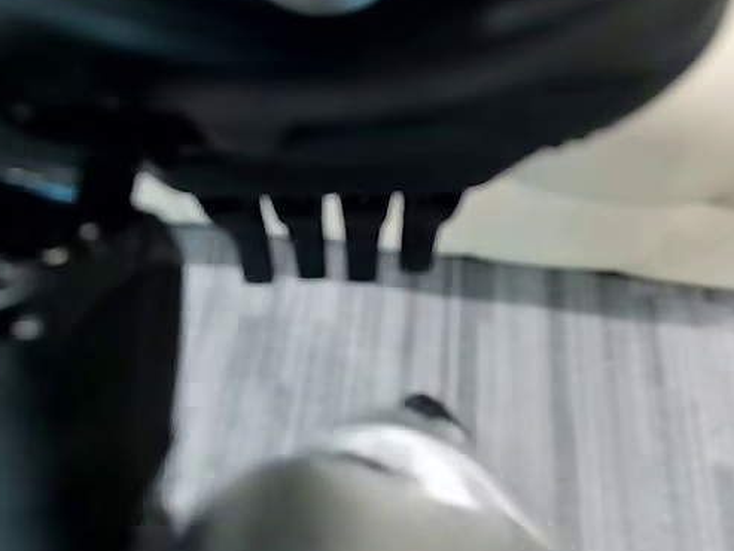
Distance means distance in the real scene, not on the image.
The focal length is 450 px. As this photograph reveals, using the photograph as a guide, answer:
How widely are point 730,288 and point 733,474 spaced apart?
271mm

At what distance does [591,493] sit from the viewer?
603 millimetres

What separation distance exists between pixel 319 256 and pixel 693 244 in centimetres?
64.5

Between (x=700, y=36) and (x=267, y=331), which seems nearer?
(x=700, y=36)

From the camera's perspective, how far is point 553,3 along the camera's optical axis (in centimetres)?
5.0

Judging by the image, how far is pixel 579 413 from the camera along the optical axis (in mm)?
643

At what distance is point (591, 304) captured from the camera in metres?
0.70

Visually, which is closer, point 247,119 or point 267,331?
point 247,119

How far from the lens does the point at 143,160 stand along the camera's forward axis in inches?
2.57

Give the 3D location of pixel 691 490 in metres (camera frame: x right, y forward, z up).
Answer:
(0.429, 0.604, -0.285)

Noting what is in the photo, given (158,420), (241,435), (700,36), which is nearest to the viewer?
(700,36)

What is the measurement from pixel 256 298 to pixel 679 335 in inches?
25.17

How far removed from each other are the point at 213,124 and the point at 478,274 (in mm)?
688

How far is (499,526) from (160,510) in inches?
4.43

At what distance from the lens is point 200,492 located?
57.7 centimetres

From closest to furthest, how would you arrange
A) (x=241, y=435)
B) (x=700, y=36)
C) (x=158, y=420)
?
1. (x=700, y=36)
2. (x=158, y=420)
3. (x=241, y=435)

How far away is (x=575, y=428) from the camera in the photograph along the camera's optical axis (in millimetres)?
635

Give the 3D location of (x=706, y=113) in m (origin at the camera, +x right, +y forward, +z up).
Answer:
(0.274, 0.371, 0.130)

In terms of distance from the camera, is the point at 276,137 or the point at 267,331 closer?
the point at 276,137

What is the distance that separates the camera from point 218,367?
0.65m

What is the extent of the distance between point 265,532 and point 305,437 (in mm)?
546

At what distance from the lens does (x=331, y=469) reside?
4.20 inches

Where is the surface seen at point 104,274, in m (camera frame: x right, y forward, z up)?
(-0.042, 0.071, 0.000)
